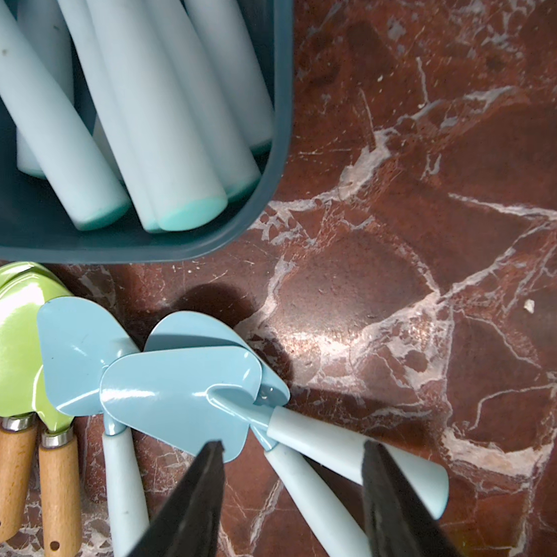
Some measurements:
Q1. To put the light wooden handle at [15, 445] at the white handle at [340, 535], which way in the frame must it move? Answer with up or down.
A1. down

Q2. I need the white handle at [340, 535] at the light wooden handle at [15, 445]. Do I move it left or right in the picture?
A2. left

